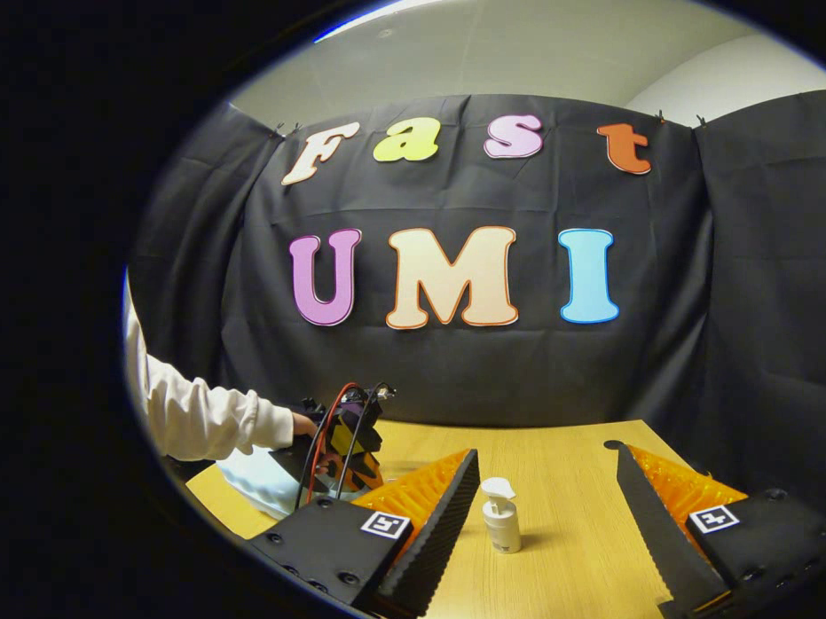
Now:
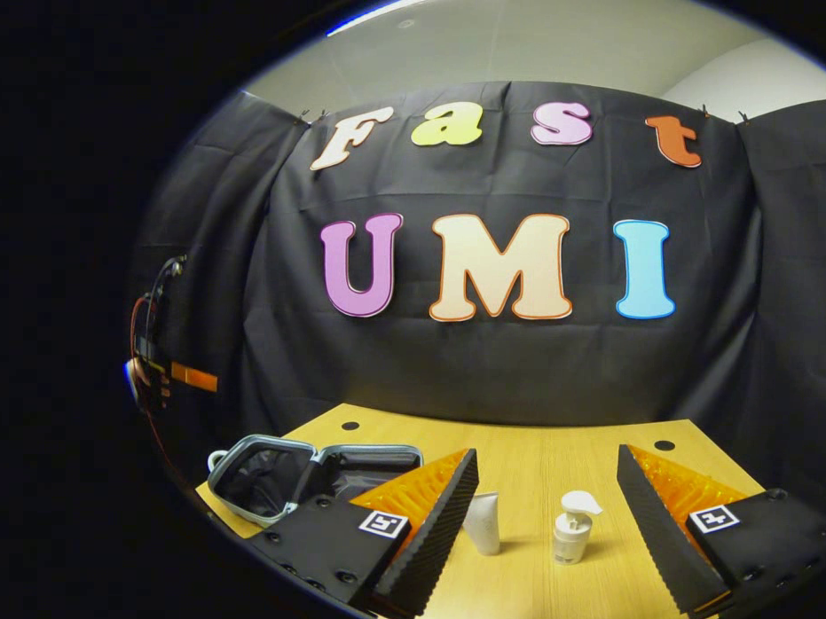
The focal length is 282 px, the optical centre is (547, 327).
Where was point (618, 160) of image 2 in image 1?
[567, 170]
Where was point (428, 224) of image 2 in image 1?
[385, 239]
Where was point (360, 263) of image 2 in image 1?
[324, 276]
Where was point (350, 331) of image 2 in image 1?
[316, 339]
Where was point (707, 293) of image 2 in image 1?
[653, 297]
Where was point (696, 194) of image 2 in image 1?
[643, 200]
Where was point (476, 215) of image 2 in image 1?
[429, 229]
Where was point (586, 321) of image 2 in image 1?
[532, 327]
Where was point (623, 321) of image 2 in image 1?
[568, 326]
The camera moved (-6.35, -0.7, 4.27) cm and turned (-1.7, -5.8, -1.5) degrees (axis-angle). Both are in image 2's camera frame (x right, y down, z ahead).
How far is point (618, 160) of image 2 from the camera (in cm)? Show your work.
Match in image 1: (567, 170)
Lens distortion: too large to triangulate
Estimated depth: about 71.9 cm
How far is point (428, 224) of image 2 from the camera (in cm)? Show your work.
Match in image 1: (385, 239)
Lens distortion: too large to triangulate
Estimated depth: about 65.3 cm
